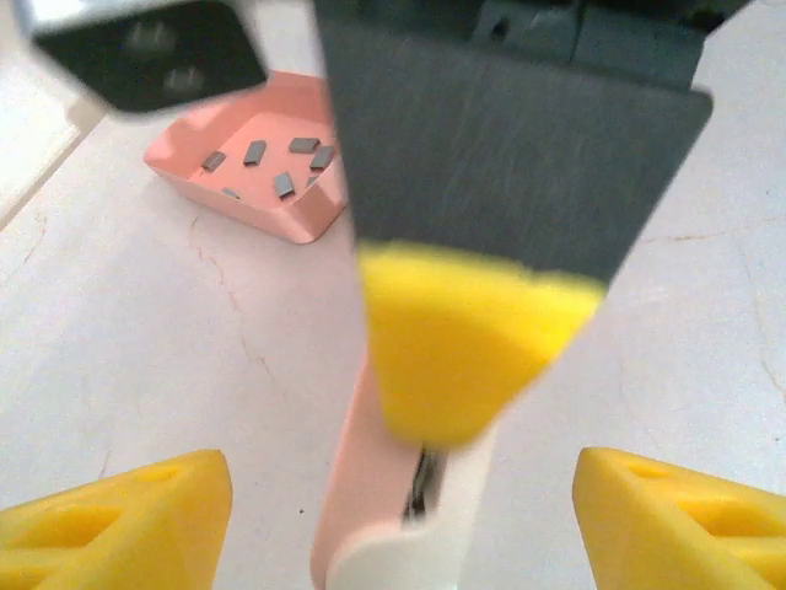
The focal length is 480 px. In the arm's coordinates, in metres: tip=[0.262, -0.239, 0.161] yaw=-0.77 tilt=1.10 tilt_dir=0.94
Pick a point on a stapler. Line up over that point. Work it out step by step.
Stapler: at (393, 529)
Going straight down, the gripper lands at: (401, 474)
Offset right in the image ≈ -0.002 m
Offset up in the image ≈ -0.009 m
Image right, in the arm's axes = (cos(yaw), sin(yaw)) = (cos(-0.77), sin(-0.77)) = (0.718, -0.696)
Image up, in the arm's axes = (-sin(yaw), cos(yaw)) = (0.696, 0.718)
Move = offset right * image right + offset up * image up = -0.002 * (0.718, -0.696) + (-0.009) * (0.696, 0.718) = (-0.008, -0.005) m
Target = tip + move = (0.262, -0.239) + (-0.008, -0.005) = (0.254, -0.244) m
Length of the move = sqrt((-0.008)^2 + (-0.005)^2) = 0.009 m
Lined up already (within 0.02 m)? 0.009 < 0.02, so yes
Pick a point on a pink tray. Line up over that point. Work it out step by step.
Pink tray: at (290, 216)
Going straight down, the gripper lands at: (401, 474)
Offset right in the image ≈ -0.102 m
Offset up in the image ≈ 0.201 m
Image right, in the arm's axes = (cos(yaw), sin(yaw)) = (cos(-0.77), sin(-0.77)) = (0.718, -0.696)
Image up, in the arm's axes = (-sin(yaw), cos(yaw)) = (0.696, 0.718)
Move = offset right * image right + offset up * image up = -0.102 * (0.718, -0.696) + 0.201 * (0.696, 0.718) = (0.067, 0.215) m
Target = tip + move = (0.262, -0.239) + (0.067, 0.215) = (0.329, -0.024) m
Length of the move = sqrt(0.067^2 + 0.215^2) = 0.225 m
Lined up already (within 0.02 m)? 0.225 >= 0.02, so no
